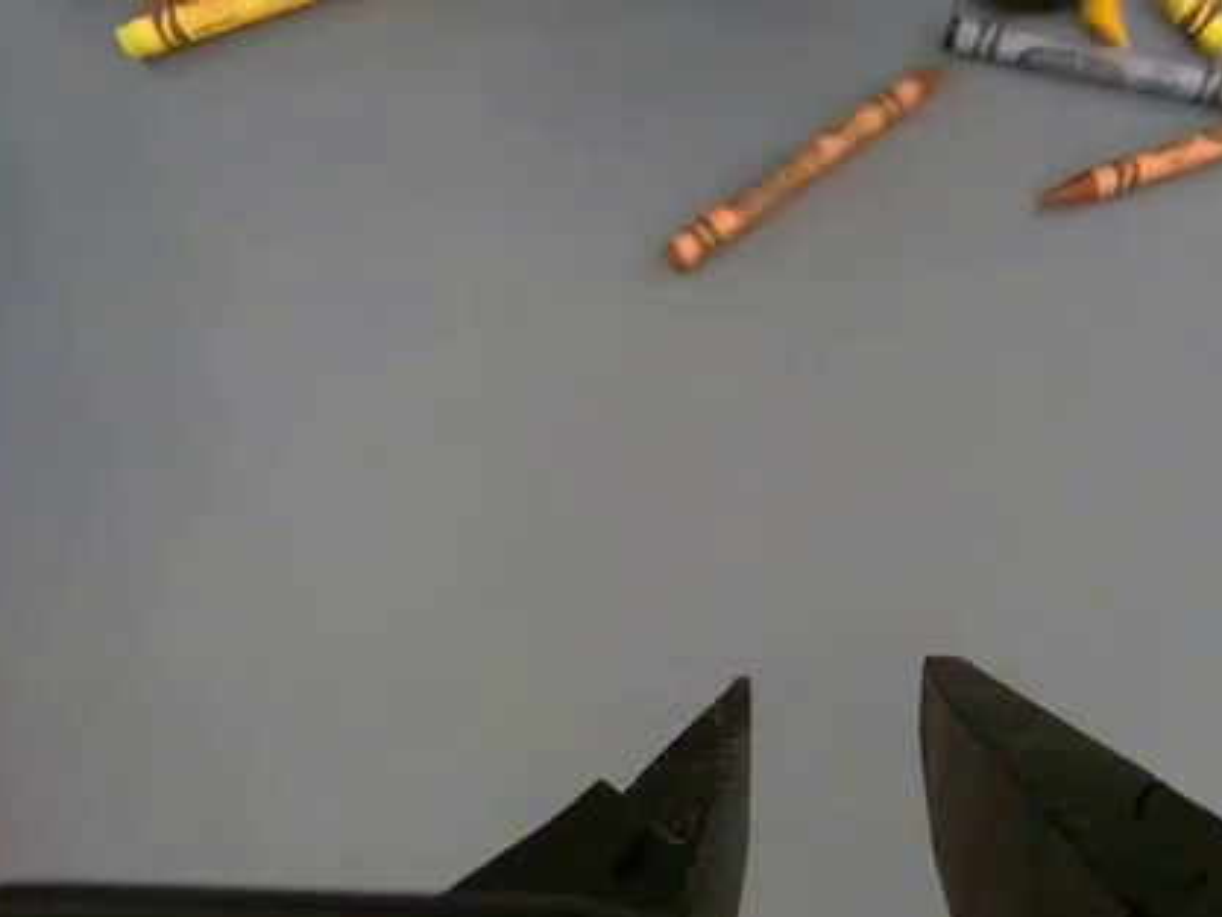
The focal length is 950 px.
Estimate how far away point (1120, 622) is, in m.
0.236
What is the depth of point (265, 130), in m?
0.252
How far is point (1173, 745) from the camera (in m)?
0.233
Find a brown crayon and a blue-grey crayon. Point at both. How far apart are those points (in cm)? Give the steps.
Brown crayon: pixel (886, 106), depth ≈ 25.0 cm
Blue-grey crayon: pixel (1214, 89), depth ≈ 24.8 cm
Gap in the image plane ≈ 8.6 cm
Depth gap = 25.0 - 24.8 = 0.2 cm
Distance = sqrt(gap in the image plane^2 + depth gap^2) = sqrt(8.6^2 + 0.2^2) = 8.6 cm
